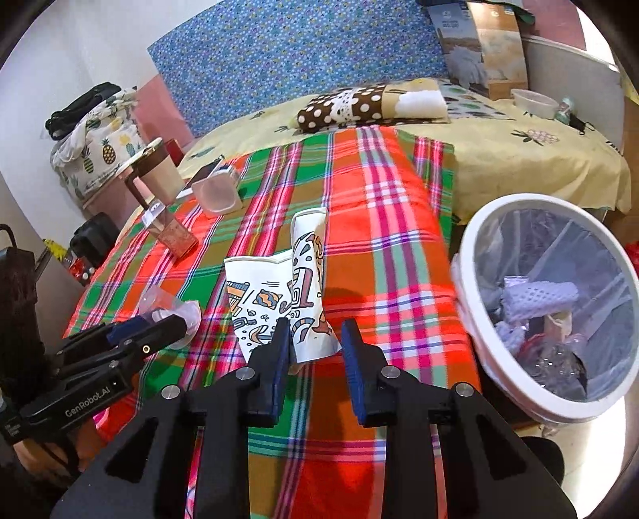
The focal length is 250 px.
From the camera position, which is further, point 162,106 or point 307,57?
point 162,106

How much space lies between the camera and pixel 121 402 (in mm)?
156

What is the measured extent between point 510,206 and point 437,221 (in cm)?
9.5

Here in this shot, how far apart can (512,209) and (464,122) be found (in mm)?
546

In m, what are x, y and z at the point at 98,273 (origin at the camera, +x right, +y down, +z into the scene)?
(-0.452, 0.025, 0.356)

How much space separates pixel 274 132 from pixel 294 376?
953 mm

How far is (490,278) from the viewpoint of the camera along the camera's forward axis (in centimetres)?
26.2

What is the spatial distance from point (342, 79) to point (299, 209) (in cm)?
126.2

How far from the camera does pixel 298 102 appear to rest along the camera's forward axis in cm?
112.8

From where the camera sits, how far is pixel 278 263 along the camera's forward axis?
160 millimetres

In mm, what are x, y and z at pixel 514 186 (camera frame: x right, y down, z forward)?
(475, -179, 443)

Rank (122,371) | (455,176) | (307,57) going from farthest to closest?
(307,57) > (455,176) > (122,371)

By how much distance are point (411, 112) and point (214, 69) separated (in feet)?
3.943

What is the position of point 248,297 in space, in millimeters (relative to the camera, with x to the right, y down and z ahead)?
(-43, 23, 144)

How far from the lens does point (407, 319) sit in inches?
6.23

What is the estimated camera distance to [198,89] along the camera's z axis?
112.1 cm

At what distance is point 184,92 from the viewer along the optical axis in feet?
3.666

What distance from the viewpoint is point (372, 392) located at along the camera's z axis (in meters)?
0.069

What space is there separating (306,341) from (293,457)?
84 mm

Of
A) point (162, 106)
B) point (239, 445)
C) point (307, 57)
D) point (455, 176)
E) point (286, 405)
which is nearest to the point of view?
point (239, 445)

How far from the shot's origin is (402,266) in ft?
0.622

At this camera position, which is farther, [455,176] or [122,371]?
[455,176]

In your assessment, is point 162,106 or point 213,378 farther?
point 162,106
